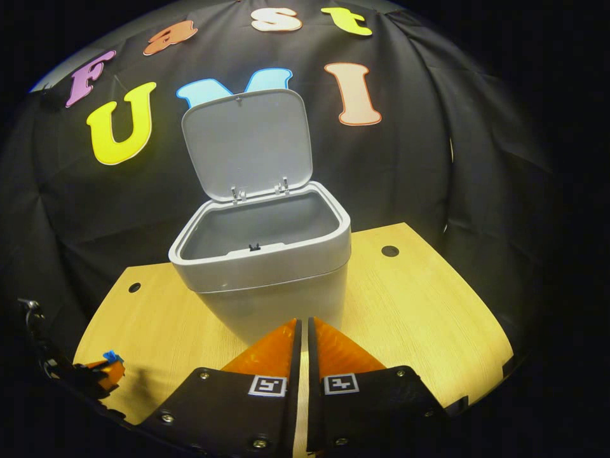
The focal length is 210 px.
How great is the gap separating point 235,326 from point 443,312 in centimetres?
42.7

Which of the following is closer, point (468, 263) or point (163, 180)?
point (163, 180)

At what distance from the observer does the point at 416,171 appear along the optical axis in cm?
68.7

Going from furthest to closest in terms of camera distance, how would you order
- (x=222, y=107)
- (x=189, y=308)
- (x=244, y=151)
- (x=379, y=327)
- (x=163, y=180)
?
1. (x=163, y=180)
2. (x=189, y=308)
3. (x=379, y=327)
4. (x=244, y=151)
5. (x=222, y=107)

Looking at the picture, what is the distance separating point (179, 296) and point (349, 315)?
44.4cm

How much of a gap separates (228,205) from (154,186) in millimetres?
402

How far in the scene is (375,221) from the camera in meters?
0.78

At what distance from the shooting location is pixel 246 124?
269 millimetres

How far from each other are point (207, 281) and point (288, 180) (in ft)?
0.77

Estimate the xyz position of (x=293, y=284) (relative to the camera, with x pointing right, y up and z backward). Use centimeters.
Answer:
(-1.2, -6.3, -19.7)

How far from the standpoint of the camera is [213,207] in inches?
12.49

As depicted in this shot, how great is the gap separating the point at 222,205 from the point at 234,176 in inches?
2.31

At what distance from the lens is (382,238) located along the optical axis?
641mm

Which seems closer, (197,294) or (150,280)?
(197,294)

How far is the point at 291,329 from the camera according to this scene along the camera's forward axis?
12.6cm

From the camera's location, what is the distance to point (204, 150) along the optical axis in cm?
27.8

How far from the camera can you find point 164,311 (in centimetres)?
39.7

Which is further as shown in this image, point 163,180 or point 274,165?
point 163,180

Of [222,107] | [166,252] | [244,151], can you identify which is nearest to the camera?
[222,107]

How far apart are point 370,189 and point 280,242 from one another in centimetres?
46.7

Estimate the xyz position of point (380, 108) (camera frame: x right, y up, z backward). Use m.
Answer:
(0.265, 0.482, -0.558)

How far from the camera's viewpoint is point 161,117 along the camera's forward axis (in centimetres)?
40.5

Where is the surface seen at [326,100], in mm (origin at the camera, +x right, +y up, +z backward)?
(66, 460, -516)
